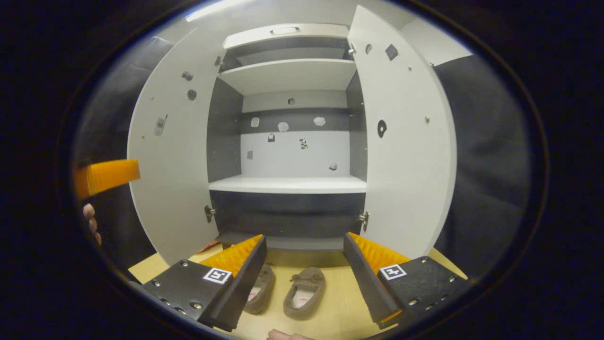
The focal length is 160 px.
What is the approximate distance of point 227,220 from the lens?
504mm

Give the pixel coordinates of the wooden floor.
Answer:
(339, 311)

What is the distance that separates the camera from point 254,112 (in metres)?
0.64

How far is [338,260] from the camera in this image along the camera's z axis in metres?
0.46

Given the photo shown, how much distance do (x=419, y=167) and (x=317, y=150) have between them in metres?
0.51

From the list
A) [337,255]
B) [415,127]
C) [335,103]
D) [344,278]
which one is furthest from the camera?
[335,103]

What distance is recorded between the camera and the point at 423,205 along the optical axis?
0.15m

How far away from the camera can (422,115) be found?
0.14 meters

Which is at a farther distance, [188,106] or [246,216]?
[246,216]

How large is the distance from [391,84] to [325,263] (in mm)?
610

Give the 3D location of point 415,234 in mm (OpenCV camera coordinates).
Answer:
(161, 99, 154)

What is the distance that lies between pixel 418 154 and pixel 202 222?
20.82 inches

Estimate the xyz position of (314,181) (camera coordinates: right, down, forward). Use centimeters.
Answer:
(4.1, 3.0, 50.6)

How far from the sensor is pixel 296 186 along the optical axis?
1.375 feet

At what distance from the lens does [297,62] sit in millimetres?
378

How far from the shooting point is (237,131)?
618 mm

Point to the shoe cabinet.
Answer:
(288, 184)

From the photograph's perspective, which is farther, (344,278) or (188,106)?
(344,278)

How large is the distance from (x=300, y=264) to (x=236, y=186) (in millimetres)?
375
